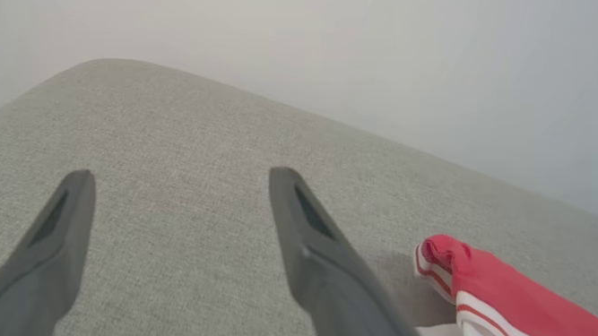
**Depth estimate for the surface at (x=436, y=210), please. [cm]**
40.8 cm.

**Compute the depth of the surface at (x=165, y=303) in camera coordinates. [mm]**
243 mm.

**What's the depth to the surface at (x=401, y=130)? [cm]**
66.6 cm.

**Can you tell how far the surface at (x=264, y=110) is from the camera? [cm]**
47.2 cm.

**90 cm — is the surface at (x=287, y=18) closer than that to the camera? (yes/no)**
Yes.

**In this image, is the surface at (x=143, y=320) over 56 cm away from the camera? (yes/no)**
No.

